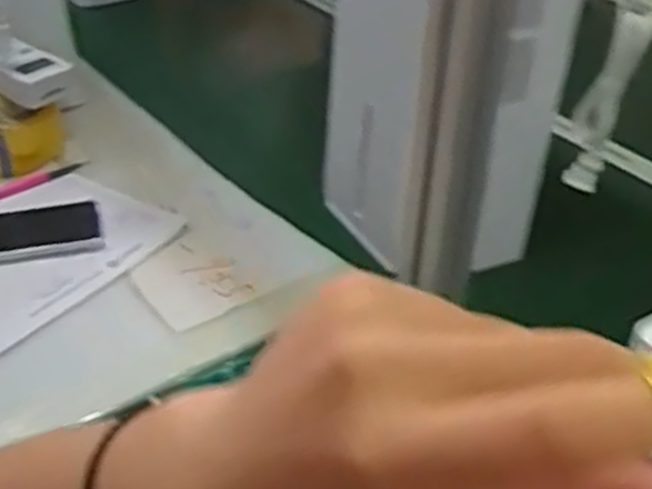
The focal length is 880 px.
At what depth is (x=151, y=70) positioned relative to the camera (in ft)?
4.970

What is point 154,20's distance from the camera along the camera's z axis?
1528 millimetres

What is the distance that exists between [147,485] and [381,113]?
627mm

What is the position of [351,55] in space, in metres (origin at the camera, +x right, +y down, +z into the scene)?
(0.024, -0.179, 0.842)

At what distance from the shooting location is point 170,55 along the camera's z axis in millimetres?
1527

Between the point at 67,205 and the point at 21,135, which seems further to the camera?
the point at 21,135

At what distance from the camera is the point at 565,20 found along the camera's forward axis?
2.506 feet

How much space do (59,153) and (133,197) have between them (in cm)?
12.7

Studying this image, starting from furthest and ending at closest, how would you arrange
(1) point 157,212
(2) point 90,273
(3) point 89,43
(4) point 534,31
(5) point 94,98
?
(3) point 89,43 > (5) point 94,98 > (1) point 157,212 > (2) point 90,273 > (4) point 534,31

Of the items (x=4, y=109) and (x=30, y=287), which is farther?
(x=4, y=109)

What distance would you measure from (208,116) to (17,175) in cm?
58.0

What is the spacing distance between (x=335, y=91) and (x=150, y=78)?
28.85 inches

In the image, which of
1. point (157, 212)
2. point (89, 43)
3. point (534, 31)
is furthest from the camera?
point (89, 43)

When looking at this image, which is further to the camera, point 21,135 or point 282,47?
point 282,47

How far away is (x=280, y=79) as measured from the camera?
152.2 cm

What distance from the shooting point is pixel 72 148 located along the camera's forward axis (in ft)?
3.379

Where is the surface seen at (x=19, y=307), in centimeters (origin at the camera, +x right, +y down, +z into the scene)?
(-27.3, 5.6, 77.7)

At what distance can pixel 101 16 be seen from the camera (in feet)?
4.882

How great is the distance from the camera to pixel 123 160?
997mm

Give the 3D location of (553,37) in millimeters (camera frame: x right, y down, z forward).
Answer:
(194, -176, 762)

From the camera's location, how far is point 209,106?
4.966 feet

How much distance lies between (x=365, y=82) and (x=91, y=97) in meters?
0.442

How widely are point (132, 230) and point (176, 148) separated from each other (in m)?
0.166
